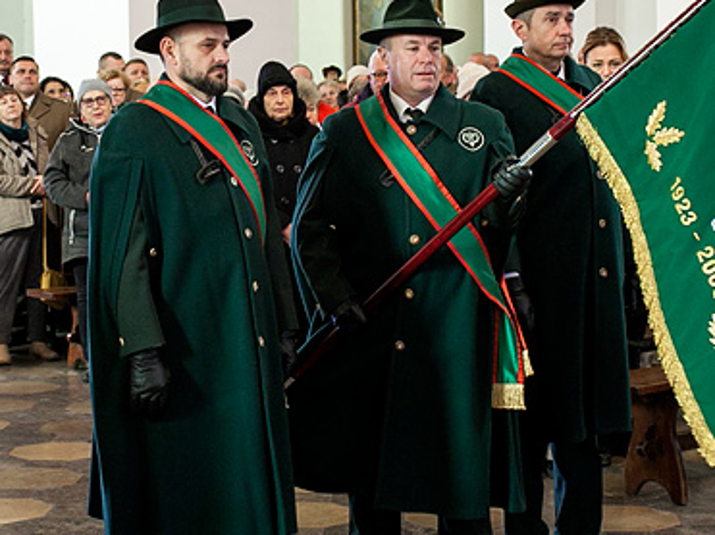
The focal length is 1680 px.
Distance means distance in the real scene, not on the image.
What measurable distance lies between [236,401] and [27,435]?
9.82 feet

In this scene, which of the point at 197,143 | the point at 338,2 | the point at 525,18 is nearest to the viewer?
the point at 197,143

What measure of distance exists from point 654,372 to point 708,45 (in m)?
1.70

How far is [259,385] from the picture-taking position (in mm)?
4188

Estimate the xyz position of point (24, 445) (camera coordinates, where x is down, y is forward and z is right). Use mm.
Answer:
(719, 6750, -1345)

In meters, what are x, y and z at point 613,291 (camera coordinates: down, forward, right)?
(0.07, 5.07, 0.76)

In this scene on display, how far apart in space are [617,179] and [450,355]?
28.2 inches

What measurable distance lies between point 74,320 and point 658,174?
4.73 m

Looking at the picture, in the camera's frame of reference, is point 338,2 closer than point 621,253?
No

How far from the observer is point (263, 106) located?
8.85 meters

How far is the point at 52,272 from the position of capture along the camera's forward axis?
9.00 m

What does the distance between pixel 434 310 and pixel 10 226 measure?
4.69 meters

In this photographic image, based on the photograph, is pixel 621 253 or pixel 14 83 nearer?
pixel 621 253

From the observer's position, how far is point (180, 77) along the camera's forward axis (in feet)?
14.0

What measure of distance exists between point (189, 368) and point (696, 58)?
1.66 meters

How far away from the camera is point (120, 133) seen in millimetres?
4182

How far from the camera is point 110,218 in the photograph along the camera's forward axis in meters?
4.15

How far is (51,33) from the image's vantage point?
972 centimetres

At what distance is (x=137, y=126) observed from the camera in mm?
4191

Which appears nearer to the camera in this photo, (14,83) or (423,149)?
(423,149)

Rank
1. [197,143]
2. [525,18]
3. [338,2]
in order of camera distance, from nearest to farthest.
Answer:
[197,143], [525,18], [338,2]

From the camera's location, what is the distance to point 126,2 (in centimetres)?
922

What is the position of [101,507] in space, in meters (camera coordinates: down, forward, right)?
(0.60, 4.24, -0.65)
